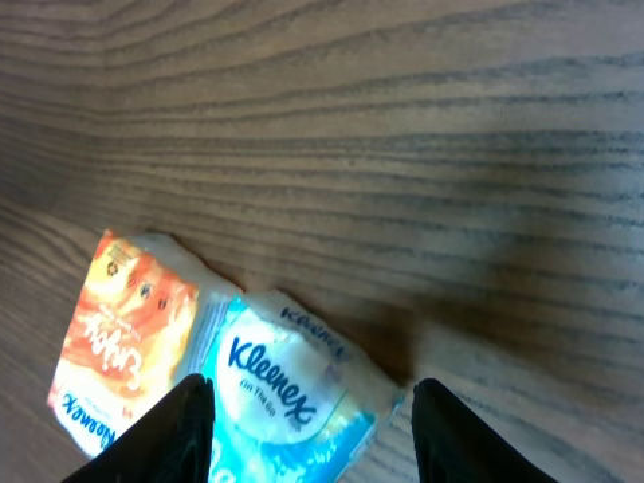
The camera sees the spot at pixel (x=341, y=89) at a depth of 13.4cm.
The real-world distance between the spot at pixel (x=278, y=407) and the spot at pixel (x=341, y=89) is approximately 9.4cm.
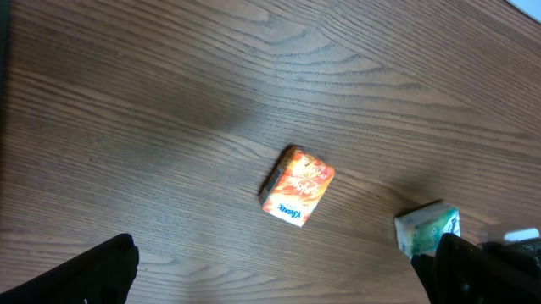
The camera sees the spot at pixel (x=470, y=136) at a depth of 33.7cm.
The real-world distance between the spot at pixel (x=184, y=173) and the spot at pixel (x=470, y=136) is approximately 34.4cm.
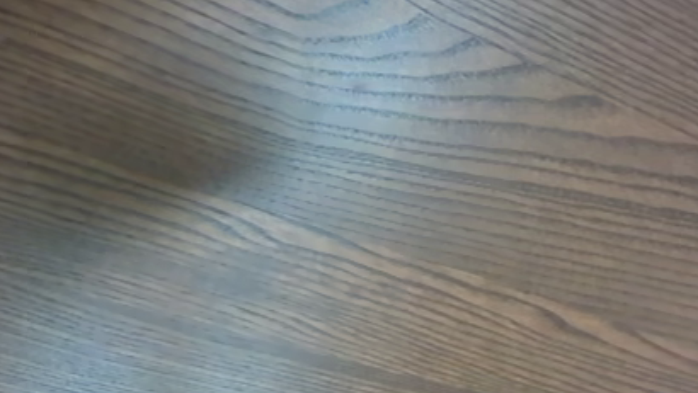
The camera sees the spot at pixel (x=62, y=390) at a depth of 28.4cm.
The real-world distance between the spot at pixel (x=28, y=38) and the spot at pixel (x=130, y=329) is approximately 15.2cm.
